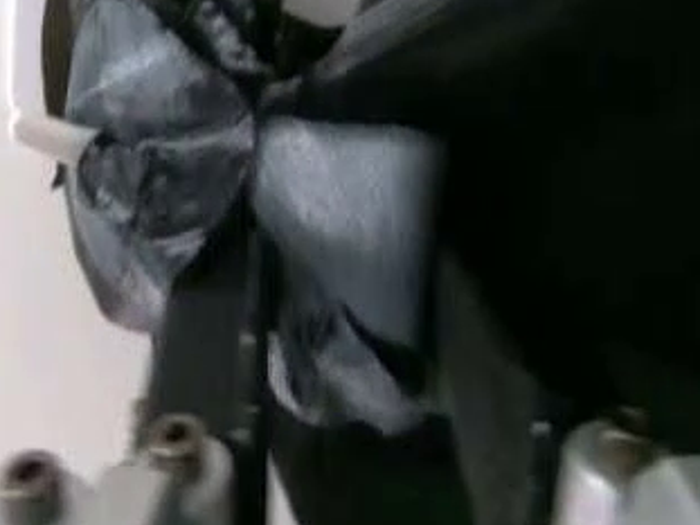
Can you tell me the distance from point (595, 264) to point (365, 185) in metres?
0.04

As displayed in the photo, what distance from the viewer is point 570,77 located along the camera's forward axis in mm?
120

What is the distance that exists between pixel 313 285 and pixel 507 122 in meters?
0.04

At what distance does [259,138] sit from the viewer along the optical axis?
0.12 m

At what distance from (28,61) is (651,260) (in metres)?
0.16

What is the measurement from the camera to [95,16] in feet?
0.44

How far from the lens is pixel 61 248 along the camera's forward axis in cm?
21.2

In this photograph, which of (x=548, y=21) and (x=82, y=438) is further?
(x=82, y=438)

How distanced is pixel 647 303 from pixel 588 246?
1.3 cm

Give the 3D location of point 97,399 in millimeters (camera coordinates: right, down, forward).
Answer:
(-84, 34, 232)

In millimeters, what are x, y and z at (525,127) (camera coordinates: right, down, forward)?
(28, -16, 123)

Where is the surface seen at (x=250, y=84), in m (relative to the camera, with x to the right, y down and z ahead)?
(-0.018, -0.024, 0.130)

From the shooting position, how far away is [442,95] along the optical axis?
0.398 feet

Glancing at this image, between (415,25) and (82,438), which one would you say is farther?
(82,438)

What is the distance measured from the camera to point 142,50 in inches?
5.13

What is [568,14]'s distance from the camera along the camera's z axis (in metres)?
0.12

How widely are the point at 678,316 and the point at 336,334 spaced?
2.34 inches

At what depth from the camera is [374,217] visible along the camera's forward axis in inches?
4.65

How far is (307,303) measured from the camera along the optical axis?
12.7cm
